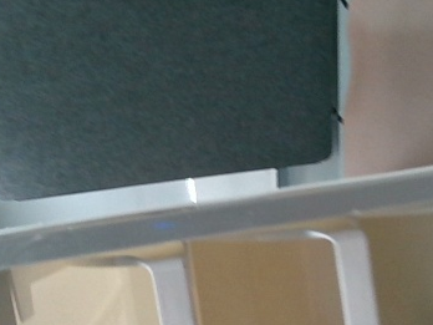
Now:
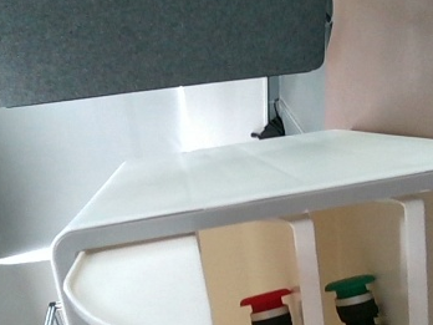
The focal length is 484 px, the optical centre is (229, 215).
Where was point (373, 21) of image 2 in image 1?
[400, 54]
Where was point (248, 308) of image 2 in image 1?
out of view
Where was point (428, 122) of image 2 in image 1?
out of view
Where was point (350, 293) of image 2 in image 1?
out of view
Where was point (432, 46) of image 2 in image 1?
out of view
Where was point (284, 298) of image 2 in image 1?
out of view
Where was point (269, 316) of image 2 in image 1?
out of view
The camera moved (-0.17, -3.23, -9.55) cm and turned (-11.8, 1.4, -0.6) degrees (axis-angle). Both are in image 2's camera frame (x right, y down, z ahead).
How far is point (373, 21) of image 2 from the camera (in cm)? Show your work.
Match in image 1: (400, 54)
Lens distortion: small
Without the rotation = (400, 54) rotated by (11.8, -1.4, 0.6) degrees = (405, -63)
Shift in y = -63 − 21 = -84 px
Pixels from centre = -63 − 215 = -278 px
Depth = (focal length × move down − pixels from centre × move ahead) ÷ shift = (484 × (-3.23) − (-278) × (-9.55)) ÷ (-84) = (-1563.32 − 2654.9) ÷ (-84) = -4218.22 ÷ (-84) = 50.2 cm
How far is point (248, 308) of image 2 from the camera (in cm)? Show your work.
Match in image 1: out of view, so can't triangulate
Estimated depth ≈ 35.2 cm
